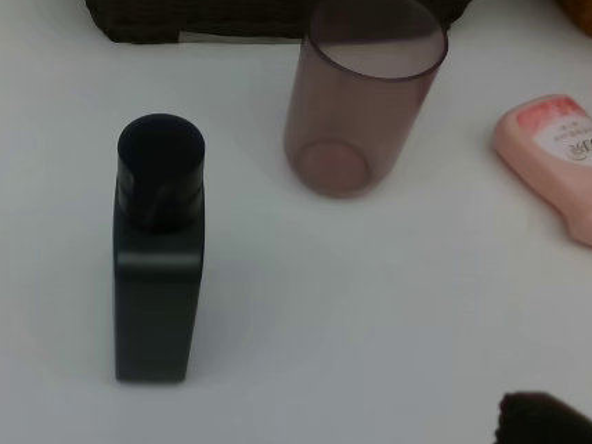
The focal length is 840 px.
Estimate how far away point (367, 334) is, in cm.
42.2
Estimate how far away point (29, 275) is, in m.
0.43
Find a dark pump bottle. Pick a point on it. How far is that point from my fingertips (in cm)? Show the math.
Where the fingertips would meet: pixel (217, 424), depth ~ 12.4 cm
Dark pump bottle: pixel (161, 194), depth ~ 27.9 cm
Forward = object depth - fingertip depth = 27.9 - 12.4 = 15.5 cm
Right of the fingertips ~ -1.4 cm
Down from the fingertips ~ -3.9 cm
Straight-line distance = sqrt(forward**2 + right**2 + down**2) = sqrt(15.5**2 + (-1.4)**2 + (-3.9)**2) = 16.0 cm
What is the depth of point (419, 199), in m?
0.48
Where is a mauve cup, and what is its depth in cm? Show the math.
Location: (375, 46)
Opposite edges: (298, 64), (413, 118)
Apparent size = sqrt((413 - 298)**2 + (118 - 64)**2) = 127 px
Real size ~ 6.2 cm
Depth = focal length * real size / apparent size = 840 * 6.2 / 127 = 41.0 cm
